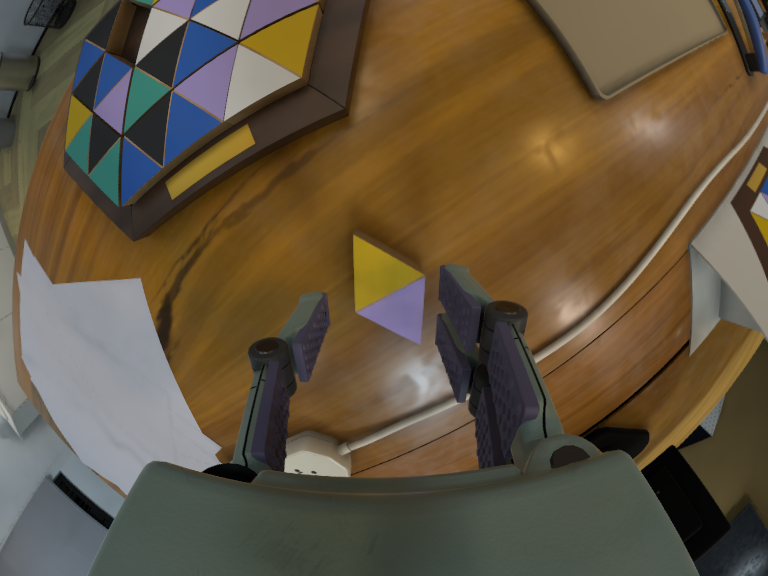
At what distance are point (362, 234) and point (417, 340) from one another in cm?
7.7

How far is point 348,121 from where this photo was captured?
15.5cm

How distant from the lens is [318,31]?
0.12 m

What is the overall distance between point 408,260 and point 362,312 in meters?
0.04

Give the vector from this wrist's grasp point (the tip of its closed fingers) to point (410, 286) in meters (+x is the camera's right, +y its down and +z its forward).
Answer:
(0.016, -0.017, 0.044)

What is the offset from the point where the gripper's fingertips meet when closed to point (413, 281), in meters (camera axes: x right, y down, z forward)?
(0.018, -0.020, 0.043)

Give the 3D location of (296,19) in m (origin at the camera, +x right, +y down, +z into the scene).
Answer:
(-0.047, -0.144, 0.103)

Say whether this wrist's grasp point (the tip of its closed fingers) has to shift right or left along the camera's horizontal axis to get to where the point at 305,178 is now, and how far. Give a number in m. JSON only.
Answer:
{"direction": "left", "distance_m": 0.049}

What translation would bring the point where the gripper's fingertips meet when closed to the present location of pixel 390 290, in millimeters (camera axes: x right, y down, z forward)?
(4, -15, 44)

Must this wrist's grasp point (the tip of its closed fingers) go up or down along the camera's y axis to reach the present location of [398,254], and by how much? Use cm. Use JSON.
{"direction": "up", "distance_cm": 3.7}

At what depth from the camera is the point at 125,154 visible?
0.403 ft

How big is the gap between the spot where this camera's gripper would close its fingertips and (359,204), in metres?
0.08

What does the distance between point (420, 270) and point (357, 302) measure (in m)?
0.04

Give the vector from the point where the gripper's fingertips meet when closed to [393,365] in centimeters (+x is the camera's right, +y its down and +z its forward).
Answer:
(0.8, 4.4, 8.9)

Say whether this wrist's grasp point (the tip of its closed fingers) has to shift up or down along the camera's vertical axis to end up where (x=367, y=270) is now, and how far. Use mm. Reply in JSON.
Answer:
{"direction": "up", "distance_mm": 26}

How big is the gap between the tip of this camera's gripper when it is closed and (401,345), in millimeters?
87

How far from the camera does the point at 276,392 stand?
77 mm

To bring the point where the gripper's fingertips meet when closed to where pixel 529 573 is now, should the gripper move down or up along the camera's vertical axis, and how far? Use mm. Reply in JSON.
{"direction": "down", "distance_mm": 16}

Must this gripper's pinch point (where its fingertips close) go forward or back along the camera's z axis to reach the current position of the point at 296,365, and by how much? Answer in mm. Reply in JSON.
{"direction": "back", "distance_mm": 28}

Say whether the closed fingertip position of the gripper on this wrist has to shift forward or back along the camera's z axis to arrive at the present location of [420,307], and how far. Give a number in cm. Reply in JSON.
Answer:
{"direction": "forward", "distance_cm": 4.9}
